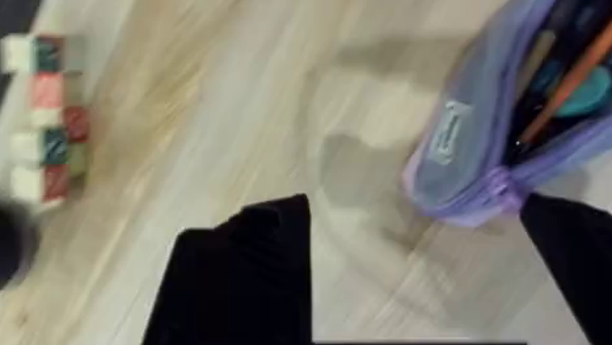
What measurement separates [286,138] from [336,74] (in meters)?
0.067

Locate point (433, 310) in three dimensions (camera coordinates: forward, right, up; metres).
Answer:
(0.385, 0.103, -0.111)

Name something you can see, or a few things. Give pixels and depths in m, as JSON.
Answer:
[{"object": "bag", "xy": [561, 78], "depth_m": 0.304}]

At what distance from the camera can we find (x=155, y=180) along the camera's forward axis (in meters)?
0.444

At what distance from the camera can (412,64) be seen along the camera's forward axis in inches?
14.39

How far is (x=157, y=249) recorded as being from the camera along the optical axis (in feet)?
1.487

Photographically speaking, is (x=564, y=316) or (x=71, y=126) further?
(x=71, y=126)

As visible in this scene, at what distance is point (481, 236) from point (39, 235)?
0.427m

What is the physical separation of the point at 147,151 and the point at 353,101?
198 millimetres

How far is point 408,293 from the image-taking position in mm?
389

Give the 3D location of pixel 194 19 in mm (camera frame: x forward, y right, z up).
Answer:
(411, -96, 132)

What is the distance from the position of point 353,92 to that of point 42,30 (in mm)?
308

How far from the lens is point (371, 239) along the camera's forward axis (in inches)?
15.45

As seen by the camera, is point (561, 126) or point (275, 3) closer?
point (561, 126)

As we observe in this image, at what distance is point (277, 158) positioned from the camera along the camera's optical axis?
40.7 centimetres

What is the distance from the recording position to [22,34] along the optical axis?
154.5 cm

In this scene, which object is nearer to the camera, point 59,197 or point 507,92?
point 507,92

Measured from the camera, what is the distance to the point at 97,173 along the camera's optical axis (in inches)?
18.17
